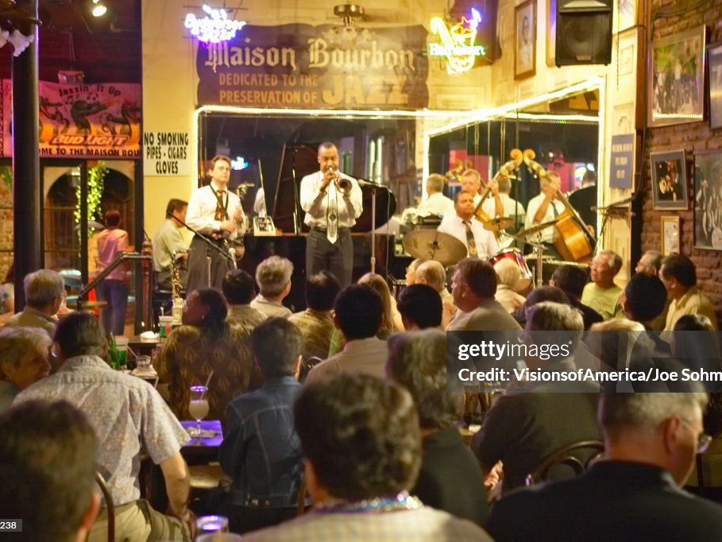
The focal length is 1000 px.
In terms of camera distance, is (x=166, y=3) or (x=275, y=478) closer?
(x=275, y=478)

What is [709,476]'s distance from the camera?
394 cm

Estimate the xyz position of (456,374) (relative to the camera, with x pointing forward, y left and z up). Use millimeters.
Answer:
(4166, -395, -430)

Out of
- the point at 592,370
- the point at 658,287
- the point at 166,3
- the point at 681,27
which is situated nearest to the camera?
the point at 592,370

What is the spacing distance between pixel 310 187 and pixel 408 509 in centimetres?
836

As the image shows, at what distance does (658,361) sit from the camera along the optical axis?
3812mm

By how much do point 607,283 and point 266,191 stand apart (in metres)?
5.83

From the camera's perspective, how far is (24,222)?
7.62m

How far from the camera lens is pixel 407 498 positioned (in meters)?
1.70

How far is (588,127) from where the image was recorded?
894 centimetres

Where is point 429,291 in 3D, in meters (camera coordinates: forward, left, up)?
(4.72, -0.32, -0.10)

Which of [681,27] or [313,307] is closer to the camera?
[313,307]

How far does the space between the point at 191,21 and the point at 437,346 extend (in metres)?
8.93

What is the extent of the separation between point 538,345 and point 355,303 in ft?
2.50

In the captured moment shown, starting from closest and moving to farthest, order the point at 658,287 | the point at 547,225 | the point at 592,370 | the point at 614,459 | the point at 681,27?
1. the point at 614,459
2. the point at 592,370
3. the point at 658,287
4. the point at 681,27
5. the point at 547,225

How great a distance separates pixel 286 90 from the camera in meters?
11.9

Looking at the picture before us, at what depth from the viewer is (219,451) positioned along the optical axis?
10.7 ft

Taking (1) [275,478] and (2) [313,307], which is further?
(2) [313,307]

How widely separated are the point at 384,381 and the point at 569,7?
22.7ft

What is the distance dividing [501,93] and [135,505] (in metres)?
9.03

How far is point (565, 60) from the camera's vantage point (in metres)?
8.14

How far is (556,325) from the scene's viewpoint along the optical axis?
3816 mm

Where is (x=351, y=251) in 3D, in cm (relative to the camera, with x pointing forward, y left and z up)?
(988, 9, 19)
